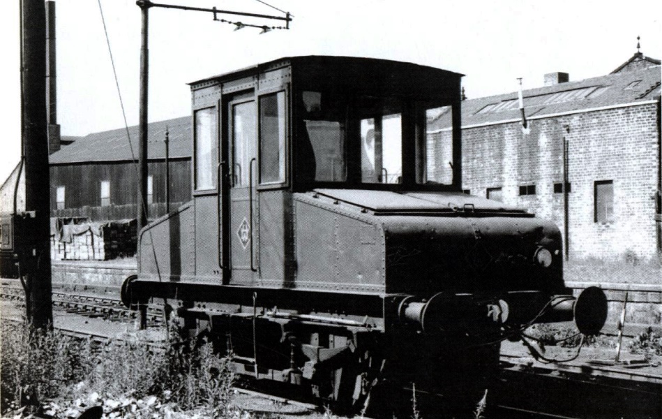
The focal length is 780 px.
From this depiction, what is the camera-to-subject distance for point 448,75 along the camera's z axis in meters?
8.41

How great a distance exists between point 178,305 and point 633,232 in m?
18.0

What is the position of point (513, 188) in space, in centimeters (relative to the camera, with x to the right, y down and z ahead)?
(645, -73, 2752)

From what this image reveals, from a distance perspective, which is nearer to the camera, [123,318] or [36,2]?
[36,2]

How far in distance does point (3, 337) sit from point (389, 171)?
460cm

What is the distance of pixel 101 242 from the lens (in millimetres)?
33844

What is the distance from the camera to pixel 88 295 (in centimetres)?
1992

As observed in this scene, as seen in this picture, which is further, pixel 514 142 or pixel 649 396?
pixel 514 142

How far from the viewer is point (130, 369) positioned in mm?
7785

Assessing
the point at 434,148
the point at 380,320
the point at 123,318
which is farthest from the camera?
the point at 123,318

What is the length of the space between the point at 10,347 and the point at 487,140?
875 inches

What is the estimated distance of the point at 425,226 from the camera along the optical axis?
6887 mm

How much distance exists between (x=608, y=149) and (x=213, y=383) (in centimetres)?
1971

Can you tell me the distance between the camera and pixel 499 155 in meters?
27.9

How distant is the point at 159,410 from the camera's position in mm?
6965

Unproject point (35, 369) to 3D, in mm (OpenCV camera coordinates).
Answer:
(-3034, 1639, 8016)

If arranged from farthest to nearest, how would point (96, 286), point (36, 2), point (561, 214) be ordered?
point (561, 214) → point (96, 286) → point (36, 2)

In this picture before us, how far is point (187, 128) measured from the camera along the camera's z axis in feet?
143

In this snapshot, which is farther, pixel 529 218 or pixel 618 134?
pixel 618 134

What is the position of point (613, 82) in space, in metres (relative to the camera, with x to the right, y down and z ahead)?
(9.98, -4.50, 27.53)

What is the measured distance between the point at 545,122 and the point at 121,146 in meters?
29.4

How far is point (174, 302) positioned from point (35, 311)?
1597mm

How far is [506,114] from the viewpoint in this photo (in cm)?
2838
